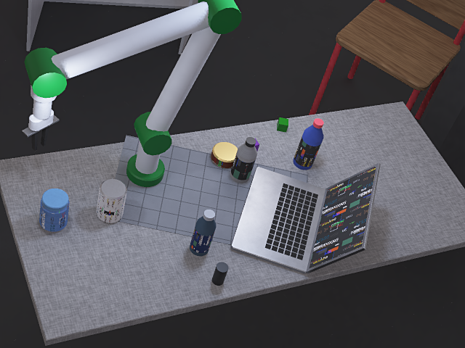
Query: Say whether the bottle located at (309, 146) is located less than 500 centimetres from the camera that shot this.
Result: Yes.
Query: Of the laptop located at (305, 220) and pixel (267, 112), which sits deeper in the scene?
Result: Pixel (267, 112) lies farther out.
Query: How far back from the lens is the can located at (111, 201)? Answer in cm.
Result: I'd estimate 228 centimetres.
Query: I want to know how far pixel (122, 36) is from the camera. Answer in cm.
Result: Roughly 206 centimetres.
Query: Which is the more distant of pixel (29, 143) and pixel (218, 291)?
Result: Pixel (29, 143) is more distant.
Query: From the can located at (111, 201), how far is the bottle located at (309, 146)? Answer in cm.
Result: The distance is about 65 centimetres.
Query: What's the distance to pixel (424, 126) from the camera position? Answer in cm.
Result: Close to 337 centimetres.
